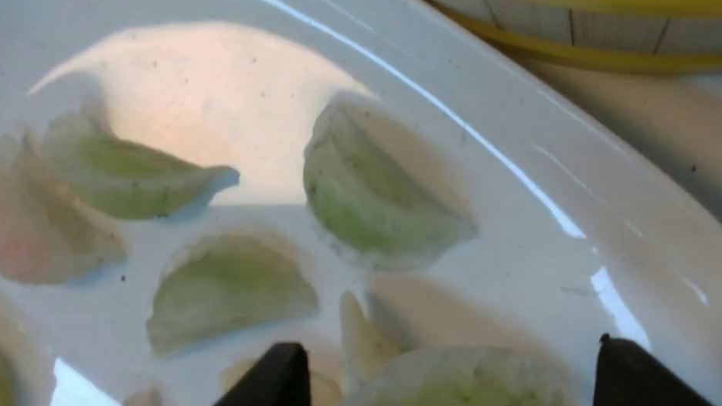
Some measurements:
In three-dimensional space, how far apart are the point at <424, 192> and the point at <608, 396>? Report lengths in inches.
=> 3.4
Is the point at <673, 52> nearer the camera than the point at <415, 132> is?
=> yes
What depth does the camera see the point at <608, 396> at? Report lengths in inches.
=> 4.1
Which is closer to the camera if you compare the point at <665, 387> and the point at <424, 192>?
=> point at <665, 387>
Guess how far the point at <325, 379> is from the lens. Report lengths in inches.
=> 7.6
